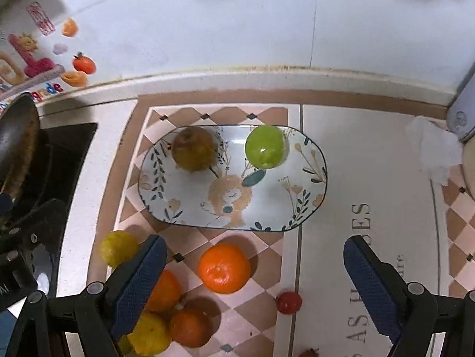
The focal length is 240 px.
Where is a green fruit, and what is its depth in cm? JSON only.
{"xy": [265, 148], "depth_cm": 31.8}
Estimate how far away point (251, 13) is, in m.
0.29
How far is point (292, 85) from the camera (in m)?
0.41
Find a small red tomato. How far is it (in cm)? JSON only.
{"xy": [289, 302], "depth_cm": 26.0}
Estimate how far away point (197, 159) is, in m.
0.32
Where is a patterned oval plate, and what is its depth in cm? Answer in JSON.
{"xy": [233, 194], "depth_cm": 34.3}
